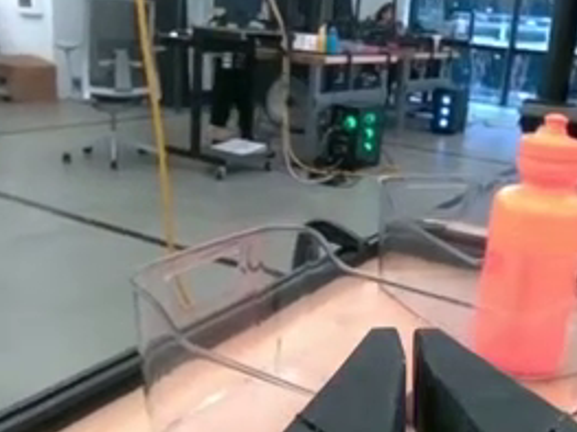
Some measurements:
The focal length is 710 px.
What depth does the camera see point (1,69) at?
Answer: 5.92 m.
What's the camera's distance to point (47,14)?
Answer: 5.89 m.
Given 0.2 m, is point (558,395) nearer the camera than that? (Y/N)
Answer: N.
